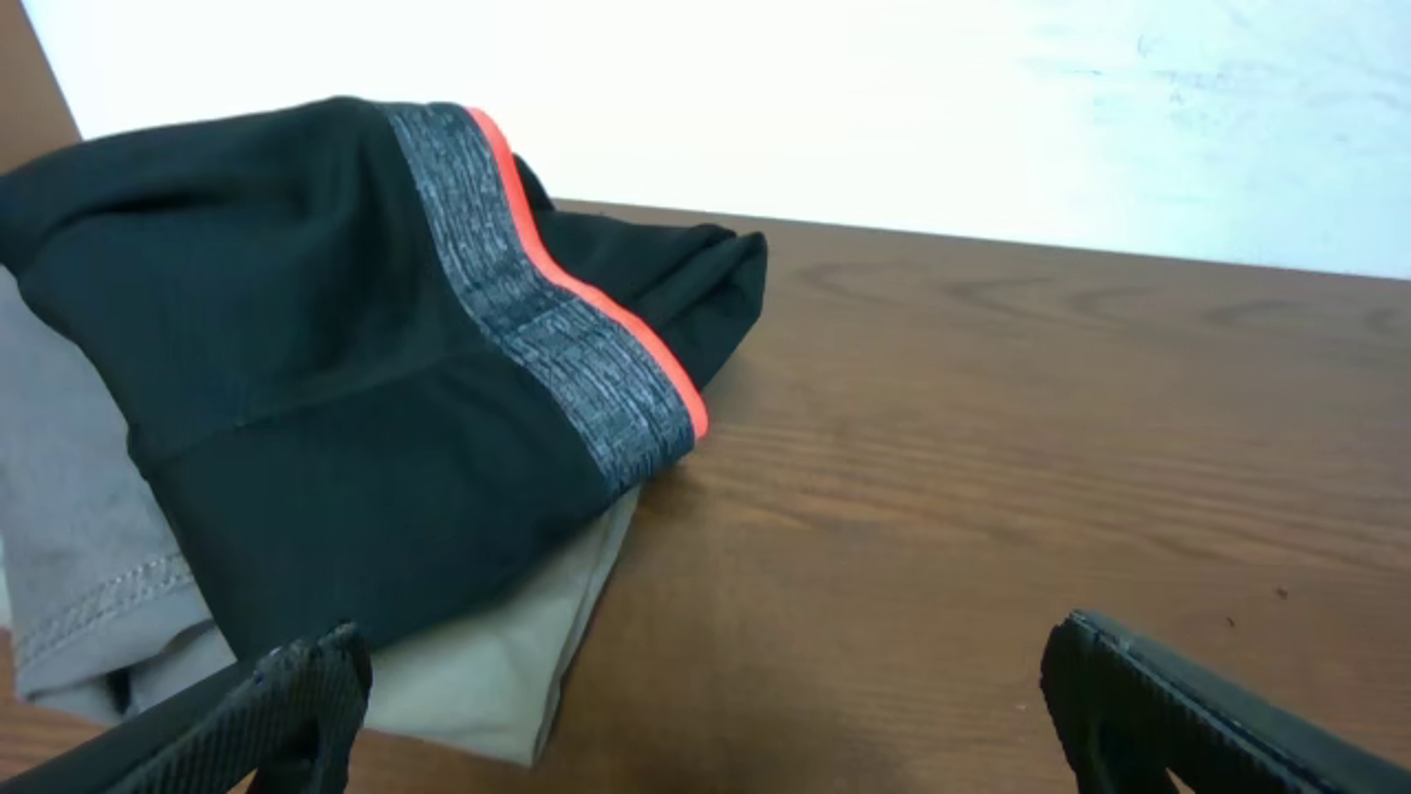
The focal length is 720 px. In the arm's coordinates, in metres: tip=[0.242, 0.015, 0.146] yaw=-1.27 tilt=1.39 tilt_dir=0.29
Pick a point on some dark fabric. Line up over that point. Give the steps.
Dark fabric: pixel (375, 475)
Where the gripper would land: below the picture
Gap right in the picture ≈ -0.085 m
Gap up in the picture ≈ 0.085 m
Picture right, in the arm's axes = (cos(yaw), sin(yaw)) = (cos(-1.27), sin(-1.27)) = (0.296, -0.955)
Picture up, in the arm's axes = (-sin(yaw), cos(yaw)) = (0.955, 0.296)
Move = gap right × picture right + gap up × picture up = -0.085 × (0.296, -0.955) + 0.085 × (0.955, 0.296) = (0.056, 0.106) m
Target = tip + move = (0.242, 0.015) + (0.056, 0.106) = (0.298, 0.121) m
Length of the move = √(0.056² + 0.106²) = 0.120 m
Lined up already (within 0.02 m)? 0.120 ≥ 0.02, so no
